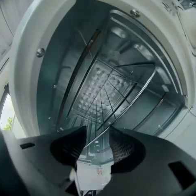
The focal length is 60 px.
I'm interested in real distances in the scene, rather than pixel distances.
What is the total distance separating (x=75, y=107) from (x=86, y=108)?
6.5 centimetres

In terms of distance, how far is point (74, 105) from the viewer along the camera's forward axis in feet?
1.079

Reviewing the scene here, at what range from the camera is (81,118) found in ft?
1.129

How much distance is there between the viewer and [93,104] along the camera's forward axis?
0.330 meters

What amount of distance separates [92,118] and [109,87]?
0.692ft

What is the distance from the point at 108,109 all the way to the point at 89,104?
0.348 ft

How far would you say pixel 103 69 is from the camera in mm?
257

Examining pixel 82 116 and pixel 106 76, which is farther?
pixel 82 116

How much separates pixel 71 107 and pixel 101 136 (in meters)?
0.227

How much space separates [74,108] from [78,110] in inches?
0.96

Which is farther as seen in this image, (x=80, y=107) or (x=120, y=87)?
(x=80, y=107)

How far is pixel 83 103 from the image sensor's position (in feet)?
1.070

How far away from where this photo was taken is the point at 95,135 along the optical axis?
0.297m

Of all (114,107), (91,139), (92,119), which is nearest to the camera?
(91,139)

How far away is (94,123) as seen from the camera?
1.196 ft

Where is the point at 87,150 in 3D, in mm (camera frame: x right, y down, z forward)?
(-39, 211, 204)

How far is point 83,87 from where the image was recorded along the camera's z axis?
0.289 metres

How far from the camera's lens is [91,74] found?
26.4 centimetres

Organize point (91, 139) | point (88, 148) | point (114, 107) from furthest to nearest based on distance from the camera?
point (114, 107) → point (91, 139) → point (88, 148)

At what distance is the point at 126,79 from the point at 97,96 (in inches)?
6.36

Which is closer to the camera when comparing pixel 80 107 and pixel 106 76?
pixel 106 76

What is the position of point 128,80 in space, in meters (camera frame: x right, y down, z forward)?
(0.142, -0.080, 0.270)

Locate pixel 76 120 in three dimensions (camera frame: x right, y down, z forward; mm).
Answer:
(-114, 124, 316)
